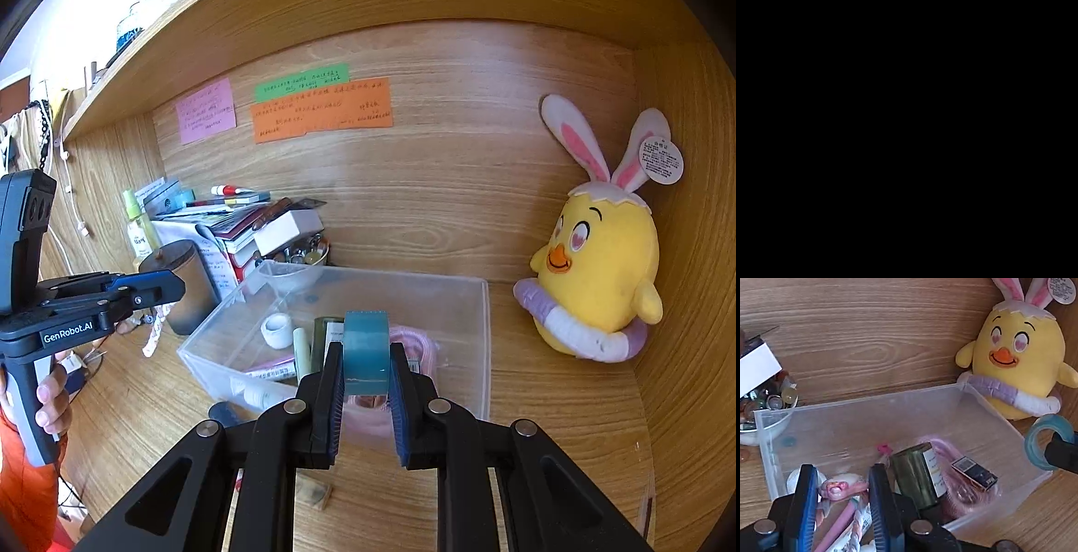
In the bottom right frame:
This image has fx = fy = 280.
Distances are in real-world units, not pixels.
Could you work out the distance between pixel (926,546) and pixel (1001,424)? I get 26.8 centimetres.
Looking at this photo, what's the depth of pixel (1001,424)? 31.8 centimetres.
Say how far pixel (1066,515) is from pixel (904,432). Looks like 25.1 centimetres.
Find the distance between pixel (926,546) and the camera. About 7.2 centimetres.
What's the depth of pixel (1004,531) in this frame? Roughly 28.6 centimetres.
